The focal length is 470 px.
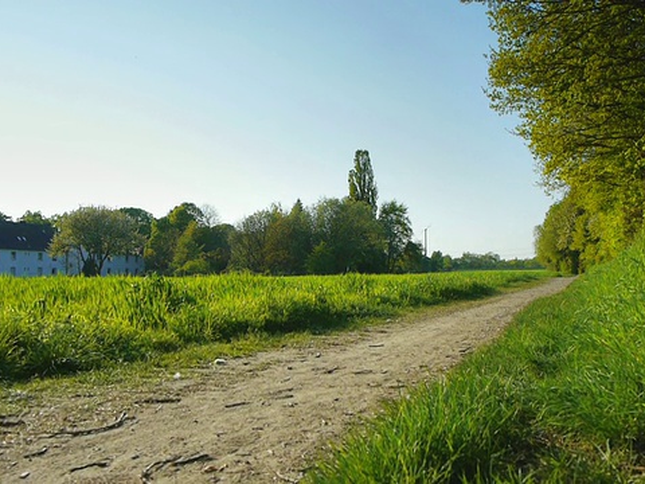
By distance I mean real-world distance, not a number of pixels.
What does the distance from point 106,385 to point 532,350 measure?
4.64 metres

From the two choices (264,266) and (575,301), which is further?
(264,266)

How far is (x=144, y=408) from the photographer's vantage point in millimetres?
4255

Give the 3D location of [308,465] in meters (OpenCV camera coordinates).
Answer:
(-0.08, 1.34, 2.81)

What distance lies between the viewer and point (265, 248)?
66.6 metres

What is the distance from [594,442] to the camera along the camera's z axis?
236 cm

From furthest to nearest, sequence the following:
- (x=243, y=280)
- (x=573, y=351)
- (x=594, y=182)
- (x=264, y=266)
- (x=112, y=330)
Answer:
(x=264, y=266) → (x=594, y=182) → (x=243, y=280) → (x=112, y=330) → (x=573, y=351)

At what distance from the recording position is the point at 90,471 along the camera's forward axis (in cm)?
295

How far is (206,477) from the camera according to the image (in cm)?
275

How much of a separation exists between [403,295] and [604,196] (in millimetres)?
12404

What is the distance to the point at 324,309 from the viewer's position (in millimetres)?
10547

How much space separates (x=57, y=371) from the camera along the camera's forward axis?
5.68 metres

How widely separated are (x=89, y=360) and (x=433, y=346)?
4.75 meters

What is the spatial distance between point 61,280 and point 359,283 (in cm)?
898

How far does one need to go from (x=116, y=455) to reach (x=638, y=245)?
10398mm

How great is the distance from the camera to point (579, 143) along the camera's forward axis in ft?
48.9

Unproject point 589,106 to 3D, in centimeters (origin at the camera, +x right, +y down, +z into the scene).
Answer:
(806, -408, 1353)

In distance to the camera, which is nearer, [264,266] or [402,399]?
[402,399]

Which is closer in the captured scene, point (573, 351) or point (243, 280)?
point (573, 351)

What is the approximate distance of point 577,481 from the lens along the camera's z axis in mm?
1990

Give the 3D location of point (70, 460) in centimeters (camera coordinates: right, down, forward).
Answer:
(-162, 141, 314)

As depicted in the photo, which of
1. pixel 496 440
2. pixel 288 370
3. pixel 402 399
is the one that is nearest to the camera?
pixel 496 440

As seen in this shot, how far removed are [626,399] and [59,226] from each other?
7673 cm
